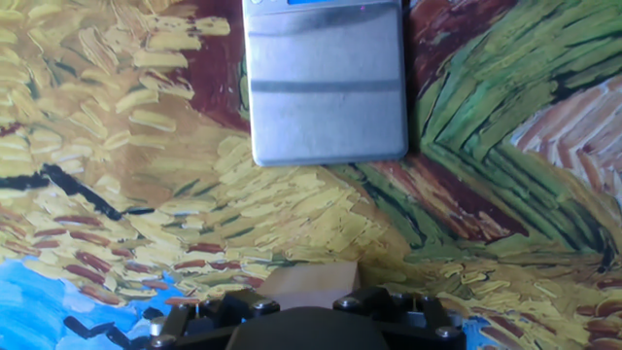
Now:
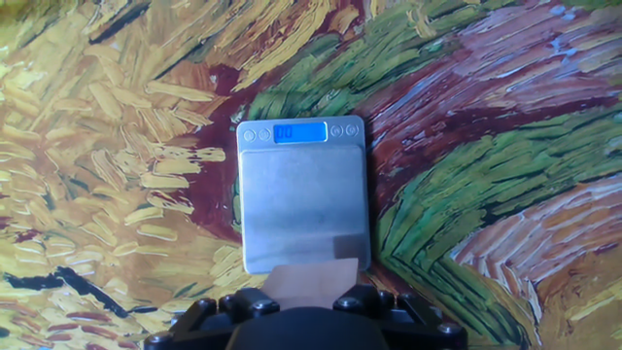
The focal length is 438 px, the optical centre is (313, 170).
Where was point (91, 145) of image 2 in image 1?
[79, 23]
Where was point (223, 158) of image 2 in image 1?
[227, 31]
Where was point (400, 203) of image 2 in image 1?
[446, 77]
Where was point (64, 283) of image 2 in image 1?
[51, 182]
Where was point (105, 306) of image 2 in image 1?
[96, 208]
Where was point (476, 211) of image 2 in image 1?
[545, 84]
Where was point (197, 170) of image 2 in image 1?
[197, 46]
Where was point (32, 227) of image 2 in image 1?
[15, 119]
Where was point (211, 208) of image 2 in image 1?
[214, 92]
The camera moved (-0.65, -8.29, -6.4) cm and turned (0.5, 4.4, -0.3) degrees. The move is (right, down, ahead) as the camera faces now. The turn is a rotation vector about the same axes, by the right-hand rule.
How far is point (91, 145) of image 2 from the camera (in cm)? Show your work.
In image 1: (79, 23)
Lens distortion: small
With the camera's turn undone = (79, 23) rotated by (-0.5, -4.4, 0.3) degrees = (35, 19)
Disparity in y = 19 - 145 = -126 px
Pixels from centre = 19 - 170 = -151 px
Depth = (focal length * move down - pixels from centre * move ahead) / disparity = (438 * (-8.29) - (-151) * (-6.4)) / (-126) = (-3631.02 - 966.4) / (-126) = -4597.42 / (-126) = 36.5 cm
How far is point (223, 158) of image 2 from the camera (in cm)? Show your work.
In image 1: (227, 31)
Lens distortion: small
With the camera's turn undone = (227, 31) rotated by (-0.5, -4.4, 0.3) degrees = (192, 32)
Disparity in y = 32 - 158 = -126 px
Pixels from centre = 32 - 170 = -138 px
Depth = (focal length * move down - pixels from centre * move ahead) / disparity = (438 * (-8.29) - (-138) * (-6.4)) / (-126) = (-3631.02 - 883.2) / (-126) = -4514.22 / (-126) = 35.8 cm
